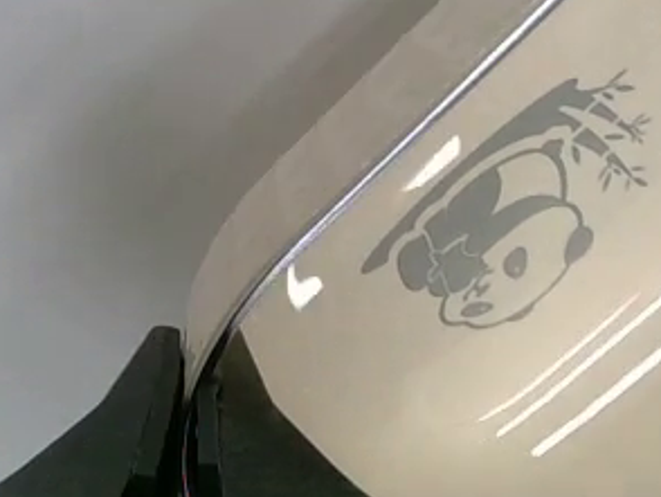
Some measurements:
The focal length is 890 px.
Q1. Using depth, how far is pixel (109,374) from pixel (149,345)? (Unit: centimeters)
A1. ~9.0 cm.

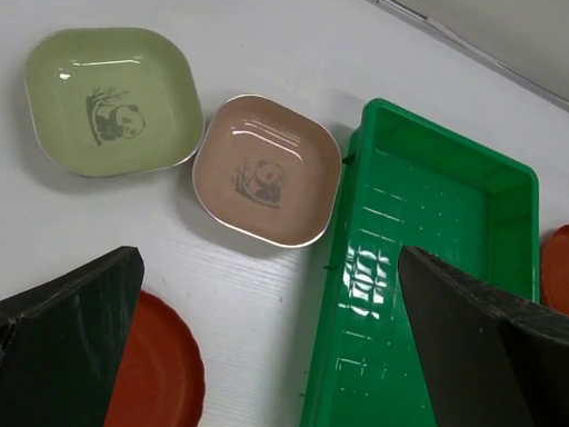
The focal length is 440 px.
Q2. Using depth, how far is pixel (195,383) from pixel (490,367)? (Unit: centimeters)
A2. ~33.0 cm.

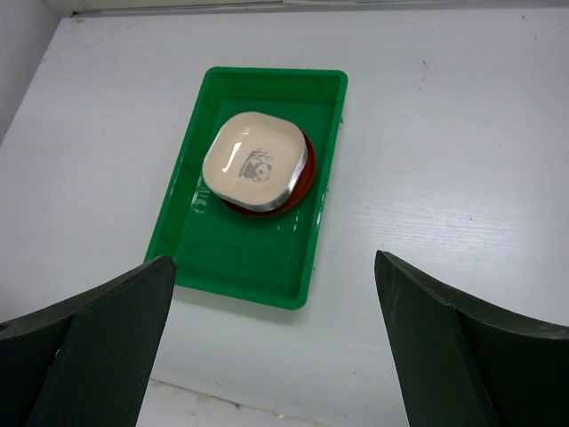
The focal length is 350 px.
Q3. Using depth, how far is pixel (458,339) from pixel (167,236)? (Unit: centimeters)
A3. ~51.6 cm.

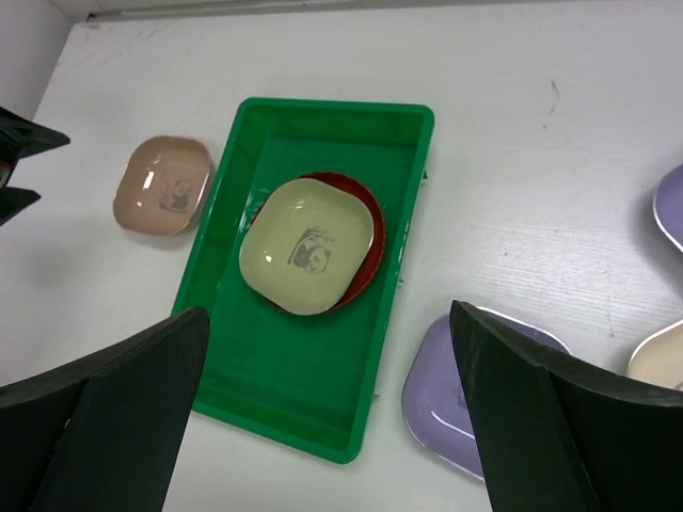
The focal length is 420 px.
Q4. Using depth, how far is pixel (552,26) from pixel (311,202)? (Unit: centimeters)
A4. ~35.6 cm.

